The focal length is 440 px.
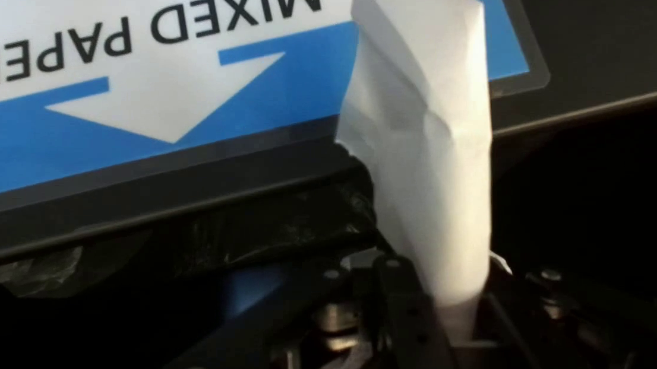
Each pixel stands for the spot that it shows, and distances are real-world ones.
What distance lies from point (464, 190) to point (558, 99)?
78mm

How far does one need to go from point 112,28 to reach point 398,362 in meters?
0.172

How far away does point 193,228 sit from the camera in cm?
54.7

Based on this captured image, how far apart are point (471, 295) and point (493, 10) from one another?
0.117 metres

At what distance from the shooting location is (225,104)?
16.9cm

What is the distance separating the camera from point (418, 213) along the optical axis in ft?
0.400

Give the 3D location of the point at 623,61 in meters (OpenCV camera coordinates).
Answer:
(0.113, -0.047, 0.166)

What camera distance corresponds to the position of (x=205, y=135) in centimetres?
16.6

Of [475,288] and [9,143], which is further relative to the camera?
[9,143]

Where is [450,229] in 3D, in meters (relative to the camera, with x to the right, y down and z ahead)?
(0.033, 0.012, 0.116)

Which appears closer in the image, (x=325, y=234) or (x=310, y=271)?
(x=310, y=271)

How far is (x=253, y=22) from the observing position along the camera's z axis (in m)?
0.176

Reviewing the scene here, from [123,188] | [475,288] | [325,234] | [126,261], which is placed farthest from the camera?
[325,234]

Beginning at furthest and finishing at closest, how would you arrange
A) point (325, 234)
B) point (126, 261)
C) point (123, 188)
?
point (325, 234) → point (126, 261) → point (123, 188)

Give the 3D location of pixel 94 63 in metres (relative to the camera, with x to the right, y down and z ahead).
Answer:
(-0.094, -0.049, 0.176)

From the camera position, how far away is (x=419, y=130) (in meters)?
0.120

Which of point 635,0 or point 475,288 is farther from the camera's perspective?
point 635,0

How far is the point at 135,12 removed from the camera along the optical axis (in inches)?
7.10

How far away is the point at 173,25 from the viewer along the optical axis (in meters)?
0.178

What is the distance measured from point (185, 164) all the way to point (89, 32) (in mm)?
72

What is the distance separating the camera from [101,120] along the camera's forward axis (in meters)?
0.170

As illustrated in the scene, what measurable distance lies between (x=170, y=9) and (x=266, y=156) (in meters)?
0.076

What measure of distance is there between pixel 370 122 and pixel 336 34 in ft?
0.175
